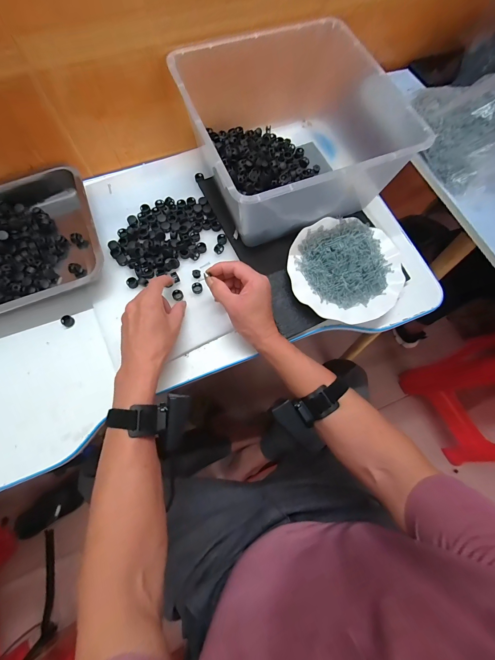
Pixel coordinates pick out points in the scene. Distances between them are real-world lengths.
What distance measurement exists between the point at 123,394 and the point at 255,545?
0.927ft

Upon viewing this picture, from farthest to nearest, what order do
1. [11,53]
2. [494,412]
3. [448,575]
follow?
[494,412], [11,53], [448,575]

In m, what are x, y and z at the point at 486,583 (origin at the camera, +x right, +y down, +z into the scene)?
(0.182, 0.193, 0.214)

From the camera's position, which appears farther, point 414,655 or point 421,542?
point 421,542

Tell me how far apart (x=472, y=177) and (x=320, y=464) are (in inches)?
22.32

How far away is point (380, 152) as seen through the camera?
1.659 feet

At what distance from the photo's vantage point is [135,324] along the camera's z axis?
0.363m

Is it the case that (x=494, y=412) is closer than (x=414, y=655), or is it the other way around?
(x=414, y=655)

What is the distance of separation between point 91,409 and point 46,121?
0.452 meters

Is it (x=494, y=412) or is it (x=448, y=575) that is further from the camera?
(x=494, y=412)

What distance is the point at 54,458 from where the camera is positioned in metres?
0.395

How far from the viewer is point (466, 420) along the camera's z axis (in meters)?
0.869

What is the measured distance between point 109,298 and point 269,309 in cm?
26.4

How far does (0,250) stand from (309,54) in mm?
630

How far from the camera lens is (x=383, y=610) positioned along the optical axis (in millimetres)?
237

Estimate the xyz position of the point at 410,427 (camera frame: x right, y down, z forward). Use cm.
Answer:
(62.3, 37.3, 107.2)

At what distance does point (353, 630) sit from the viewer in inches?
9.15

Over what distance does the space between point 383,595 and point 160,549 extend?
0.726 feet

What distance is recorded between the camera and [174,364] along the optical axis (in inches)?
16.97

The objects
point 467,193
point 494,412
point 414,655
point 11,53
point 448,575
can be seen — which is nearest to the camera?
point 414,655

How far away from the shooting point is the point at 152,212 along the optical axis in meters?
0.503

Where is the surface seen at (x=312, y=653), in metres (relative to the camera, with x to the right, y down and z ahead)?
(0.053, 0.264, 0.228)

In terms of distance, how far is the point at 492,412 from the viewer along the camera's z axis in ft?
3.577
